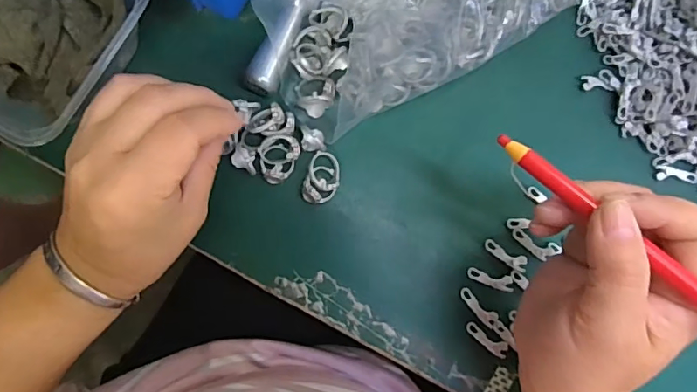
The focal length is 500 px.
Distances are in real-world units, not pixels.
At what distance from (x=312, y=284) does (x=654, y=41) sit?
0.873 ft

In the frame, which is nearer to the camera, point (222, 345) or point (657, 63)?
point (657, 63)

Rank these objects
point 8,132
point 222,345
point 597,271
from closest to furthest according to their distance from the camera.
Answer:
point 597,271 < point 8,132 < point 222,345

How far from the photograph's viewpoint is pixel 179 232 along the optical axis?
246 mm

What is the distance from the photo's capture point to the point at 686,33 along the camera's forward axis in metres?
0.321

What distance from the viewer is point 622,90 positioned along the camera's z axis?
1.081ft

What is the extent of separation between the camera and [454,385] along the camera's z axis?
1.028 feet

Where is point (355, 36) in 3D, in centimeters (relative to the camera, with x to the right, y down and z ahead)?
(0.3, -9.9, 30.7)

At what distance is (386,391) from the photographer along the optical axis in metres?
0.377

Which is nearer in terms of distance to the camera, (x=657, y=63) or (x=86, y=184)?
(x=86, y=184)

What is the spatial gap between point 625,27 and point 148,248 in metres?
0.320

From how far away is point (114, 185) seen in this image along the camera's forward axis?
0.209 m

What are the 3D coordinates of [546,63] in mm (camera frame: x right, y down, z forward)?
(130, -88, 335)

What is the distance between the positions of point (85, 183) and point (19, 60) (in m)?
0.109

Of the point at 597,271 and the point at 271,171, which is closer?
the point at 597,271

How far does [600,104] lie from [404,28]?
0.465ft

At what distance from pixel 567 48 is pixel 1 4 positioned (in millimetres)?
343

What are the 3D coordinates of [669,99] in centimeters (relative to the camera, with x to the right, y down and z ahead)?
(20.0, -6.1, 32.2)

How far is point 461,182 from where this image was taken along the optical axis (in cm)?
32.4

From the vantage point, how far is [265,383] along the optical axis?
0.290 meters

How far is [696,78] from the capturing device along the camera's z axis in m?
0.317

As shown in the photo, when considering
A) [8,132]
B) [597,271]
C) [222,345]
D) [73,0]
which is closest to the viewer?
[597,271]

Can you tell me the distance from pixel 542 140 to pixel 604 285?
147mm
